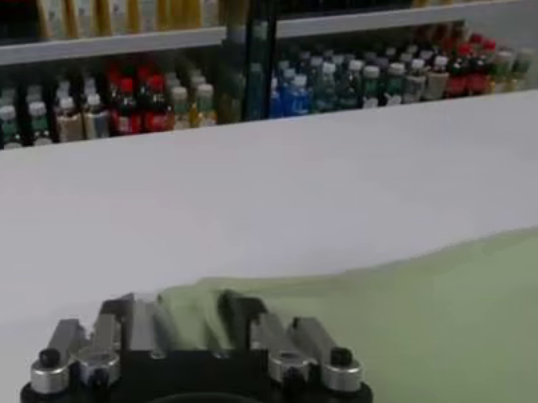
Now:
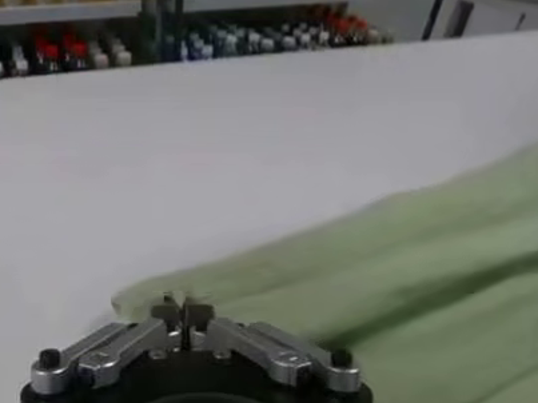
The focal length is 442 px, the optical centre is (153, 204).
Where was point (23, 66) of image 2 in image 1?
[95, 101]
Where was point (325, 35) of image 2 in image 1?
[441, 59]
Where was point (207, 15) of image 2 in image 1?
[300, 40]
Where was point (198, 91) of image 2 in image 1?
[329, 166]
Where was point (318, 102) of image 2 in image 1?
[521, 187]
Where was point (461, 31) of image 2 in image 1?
out of view
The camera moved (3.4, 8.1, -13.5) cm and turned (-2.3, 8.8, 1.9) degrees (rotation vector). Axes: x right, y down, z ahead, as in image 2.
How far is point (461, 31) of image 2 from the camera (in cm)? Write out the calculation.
In image 1: out of view, so can't triangulate
Depth by eye ≈ 250.1 cm
